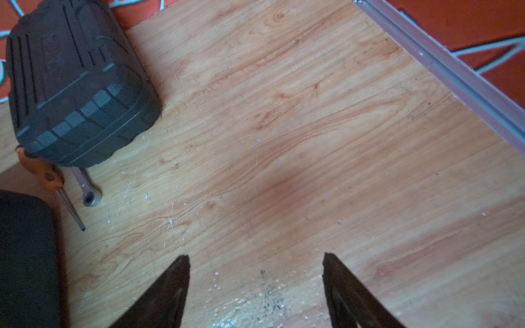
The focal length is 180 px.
Operator: Is the orange-handled screwdriver at [54, 180] further left than the gripper is? (Y/N)
Robot: Y.
Operator: How far forward is the orange-handled screwdriver at [54, 180], measured from the fingertips along where the gripper points, in cm?
Robot: 13.4
